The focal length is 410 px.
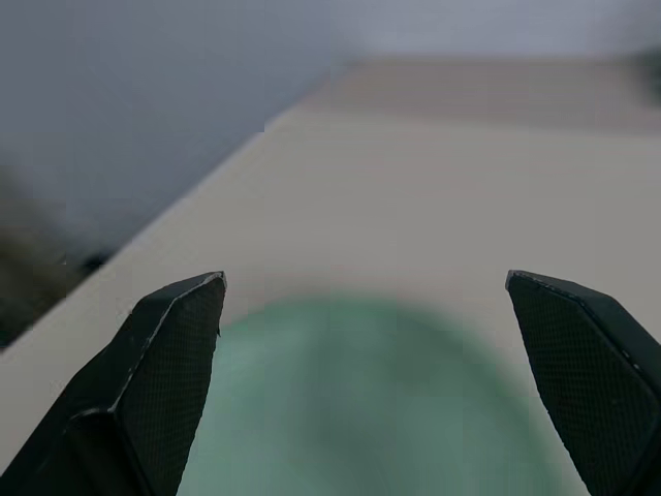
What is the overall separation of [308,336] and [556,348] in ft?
0.49

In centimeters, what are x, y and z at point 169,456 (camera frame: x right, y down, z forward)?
(-2.7, 3.6, 6.9)

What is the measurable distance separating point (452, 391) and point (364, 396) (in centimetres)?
4.0

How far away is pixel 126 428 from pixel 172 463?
0.058 ft

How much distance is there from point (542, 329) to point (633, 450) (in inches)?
1.12

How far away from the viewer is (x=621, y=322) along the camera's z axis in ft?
0.23

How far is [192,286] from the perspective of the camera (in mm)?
84

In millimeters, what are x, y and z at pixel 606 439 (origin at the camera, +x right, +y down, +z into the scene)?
(46, 32, 66)

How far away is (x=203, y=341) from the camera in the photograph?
0.09m

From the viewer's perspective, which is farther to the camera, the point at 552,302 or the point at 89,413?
the point at 552,302

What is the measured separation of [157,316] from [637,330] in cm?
8.2

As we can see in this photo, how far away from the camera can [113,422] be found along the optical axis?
0.06m

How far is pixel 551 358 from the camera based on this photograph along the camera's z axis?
0.08 meters

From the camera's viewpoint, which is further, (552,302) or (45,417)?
(552,302)

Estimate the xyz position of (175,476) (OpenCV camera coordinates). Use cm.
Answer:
(-2.7, 4.1, 7.1)

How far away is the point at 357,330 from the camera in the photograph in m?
0.21

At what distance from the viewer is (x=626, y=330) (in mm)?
67

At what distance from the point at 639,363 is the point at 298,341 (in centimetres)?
16.8

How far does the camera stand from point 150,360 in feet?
0.21

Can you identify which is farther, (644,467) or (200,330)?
(200,330)

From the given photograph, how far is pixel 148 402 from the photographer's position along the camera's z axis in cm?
6.2
